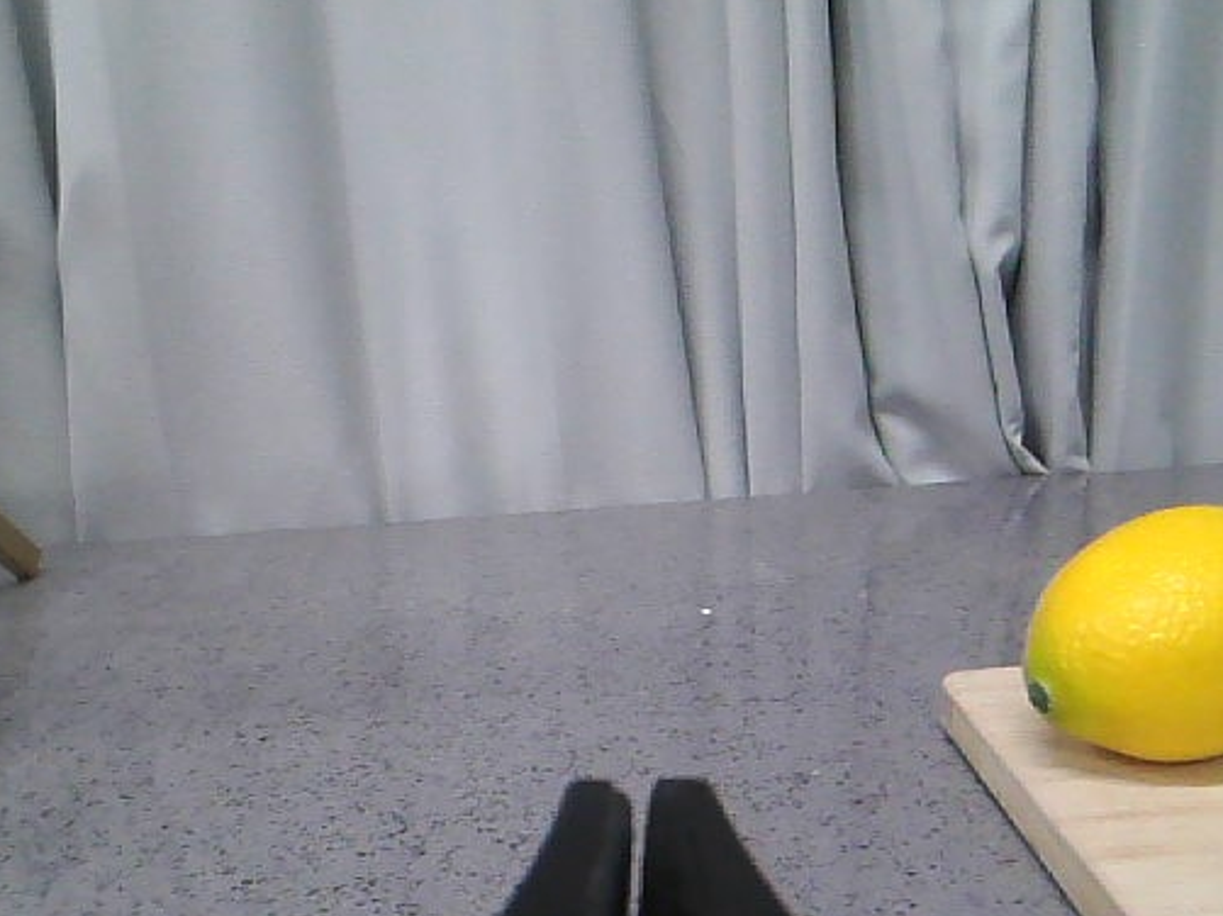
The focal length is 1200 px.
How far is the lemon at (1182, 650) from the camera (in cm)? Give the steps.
Actual span ≈ 6.8 cm
Edges: (1182, 507), (1182, 761)
Span in pixels = 761 - 507 = 254 px
Distance from the camera = focal length × actual span / span in pixels = 1200 × 6.8 / 254 = 32.1 cm
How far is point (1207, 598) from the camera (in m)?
0.302
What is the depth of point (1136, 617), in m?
0.305
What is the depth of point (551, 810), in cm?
36.0
